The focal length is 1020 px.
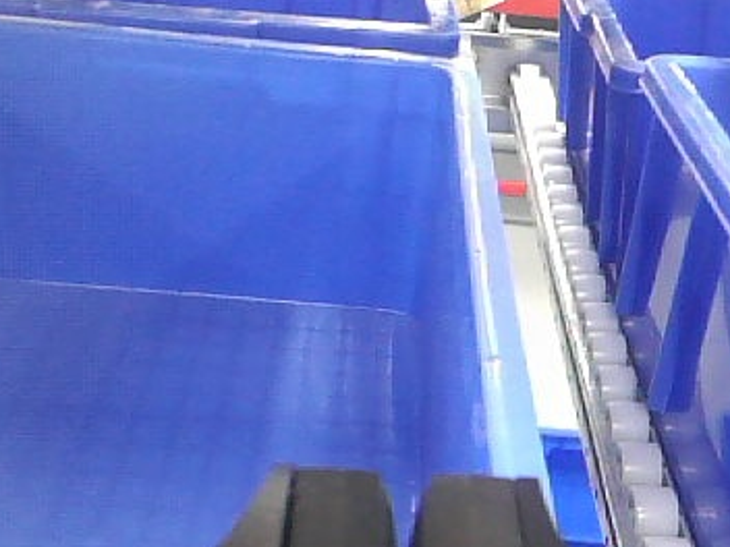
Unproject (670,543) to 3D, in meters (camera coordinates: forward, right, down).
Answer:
(0.492, 0.149, 0.132)

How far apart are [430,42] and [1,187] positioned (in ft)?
0.839

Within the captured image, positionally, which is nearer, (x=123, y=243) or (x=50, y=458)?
(x=50, y=458)

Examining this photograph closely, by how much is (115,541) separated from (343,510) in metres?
0.364

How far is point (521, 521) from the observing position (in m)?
0.108

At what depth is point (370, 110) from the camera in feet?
1.831

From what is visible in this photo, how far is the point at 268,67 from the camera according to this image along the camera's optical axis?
54.8cm

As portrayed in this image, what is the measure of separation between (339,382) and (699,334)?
7.49 inches

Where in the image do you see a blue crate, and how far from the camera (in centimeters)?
(108, 425), 51.4 centimeters

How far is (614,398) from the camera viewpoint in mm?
597

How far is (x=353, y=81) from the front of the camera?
0.551m

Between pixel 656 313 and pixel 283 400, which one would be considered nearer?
pixel 283 400

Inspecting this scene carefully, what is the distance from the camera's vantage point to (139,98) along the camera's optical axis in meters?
0.556

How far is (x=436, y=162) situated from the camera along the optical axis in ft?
1.827

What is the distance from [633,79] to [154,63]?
0.278 m

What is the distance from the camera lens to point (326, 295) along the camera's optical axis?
2.020ft

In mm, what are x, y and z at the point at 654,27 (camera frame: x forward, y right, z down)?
(908, 254, -216)

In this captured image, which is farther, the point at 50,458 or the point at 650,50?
the point at 650,50
